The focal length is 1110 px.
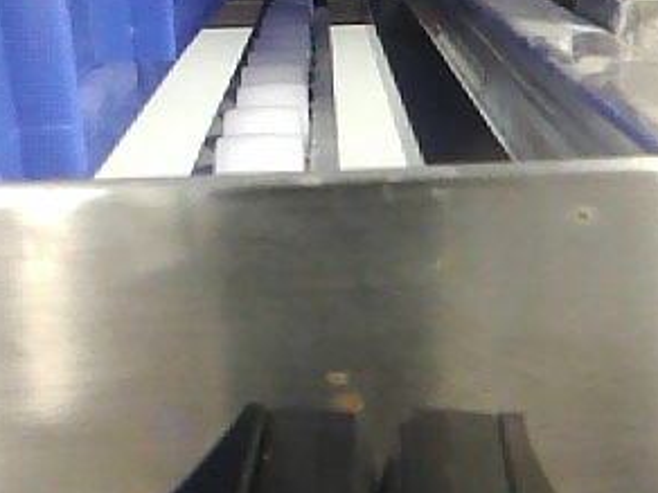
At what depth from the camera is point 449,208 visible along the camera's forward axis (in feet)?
0.48

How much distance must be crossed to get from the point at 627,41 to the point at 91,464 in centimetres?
16.4

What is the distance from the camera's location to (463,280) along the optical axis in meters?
0.15

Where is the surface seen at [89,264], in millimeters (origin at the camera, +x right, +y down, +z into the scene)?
(-32, 2, 150)

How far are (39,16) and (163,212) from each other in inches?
2.91

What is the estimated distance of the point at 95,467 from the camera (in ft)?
0.53

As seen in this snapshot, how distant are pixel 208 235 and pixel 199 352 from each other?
1.6 centimetres

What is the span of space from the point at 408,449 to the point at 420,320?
4.8 cm

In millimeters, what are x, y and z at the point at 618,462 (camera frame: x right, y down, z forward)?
(43, 33, 167)

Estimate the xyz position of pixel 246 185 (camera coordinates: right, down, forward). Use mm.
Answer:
(-11, -8, 144)

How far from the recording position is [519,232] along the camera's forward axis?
0.15 m

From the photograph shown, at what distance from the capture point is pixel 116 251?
148mm

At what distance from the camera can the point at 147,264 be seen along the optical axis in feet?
0.48

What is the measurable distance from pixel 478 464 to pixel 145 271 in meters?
0.06

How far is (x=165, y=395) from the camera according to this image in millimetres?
152

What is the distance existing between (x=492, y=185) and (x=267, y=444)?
0.06 m

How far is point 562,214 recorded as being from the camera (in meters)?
0.15

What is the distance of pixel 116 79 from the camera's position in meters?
0.26
